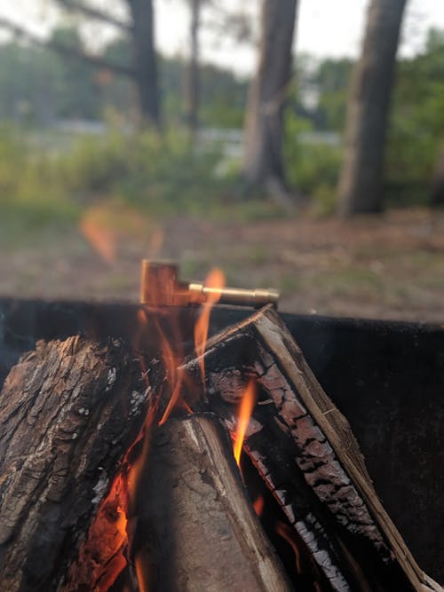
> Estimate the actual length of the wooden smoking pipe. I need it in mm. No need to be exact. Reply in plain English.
The estimated length of the wooden smoking pipe is 98 millimeters.
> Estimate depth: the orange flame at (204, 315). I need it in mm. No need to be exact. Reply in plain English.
From the lens, the orange flame at (204, 315) is about 661 millimeters away.
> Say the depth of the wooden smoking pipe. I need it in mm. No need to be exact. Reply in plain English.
The depth of the wooden smoking pipe is 651 millimeters.
